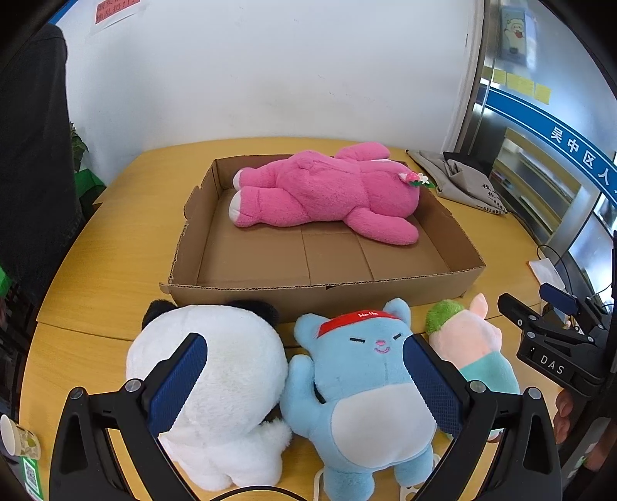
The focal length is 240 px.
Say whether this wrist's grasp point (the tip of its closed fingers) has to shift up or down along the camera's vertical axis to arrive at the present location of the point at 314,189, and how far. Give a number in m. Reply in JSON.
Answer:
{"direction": "up", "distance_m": 0.159}

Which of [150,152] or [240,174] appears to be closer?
[240,174]

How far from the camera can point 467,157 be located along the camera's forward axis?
2.418ft

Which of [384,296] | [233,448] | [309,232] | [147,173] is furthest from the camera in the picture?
[147,173]

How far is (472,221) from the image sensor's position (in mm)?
534

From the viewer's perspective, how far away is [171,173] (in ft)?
1.915

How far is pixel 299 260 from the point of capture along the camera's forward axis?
37.4 cm

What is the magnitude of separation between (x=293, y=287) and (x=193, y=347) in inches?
6.00

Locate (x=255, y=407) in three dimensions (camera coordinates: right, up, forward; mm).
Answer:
(-40, -112, 162)

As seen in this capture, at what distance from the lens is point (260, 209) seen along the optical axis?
1.286ft

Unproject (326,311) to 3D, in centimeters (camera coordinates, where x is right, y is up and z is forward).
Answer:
(2.6, -5.6, 29.1)

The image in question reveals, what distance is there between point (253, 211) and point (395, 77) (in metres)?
0.785

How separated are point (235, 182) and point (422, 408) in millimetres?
469

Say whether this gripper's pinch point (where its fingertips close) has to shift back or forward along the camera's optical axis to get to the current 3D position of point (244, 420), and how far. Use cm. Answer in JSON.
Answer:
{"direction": "forward", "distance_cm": 2.3}

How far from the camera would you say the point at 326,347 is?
0.216 m

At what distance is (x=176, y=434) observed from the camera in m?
0.132

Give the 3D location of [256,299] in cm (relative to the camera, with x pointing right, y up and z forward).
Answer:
(-5.2, -3.5, 24.6)

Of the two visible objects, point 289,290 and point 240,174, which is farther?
point 240,174

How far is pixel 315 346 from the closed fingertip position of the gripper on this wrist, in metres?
0.114

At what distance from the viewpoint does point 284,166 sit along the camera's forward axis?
1.321 feet

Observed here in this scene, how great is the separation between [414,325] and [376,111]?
2.688 ft

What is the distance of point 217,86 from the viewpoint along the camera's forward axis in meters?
0.615

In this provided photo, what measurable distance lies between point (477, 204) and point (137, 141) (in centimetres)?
128.1

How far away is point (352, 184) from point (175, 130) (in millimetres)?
773

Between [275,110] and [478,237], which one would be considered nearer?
[478,237]

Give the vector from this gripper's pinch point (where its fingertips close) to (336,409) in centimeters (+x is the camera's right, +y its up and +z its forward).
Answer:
(2.6, -8.8, 4.6)

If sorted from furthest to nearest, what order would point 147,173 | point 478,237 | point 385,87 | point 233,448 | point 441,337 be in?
1. point 385,87
2. point 147,173
3. point 478,237
4. point 441,337
5. point 233,448
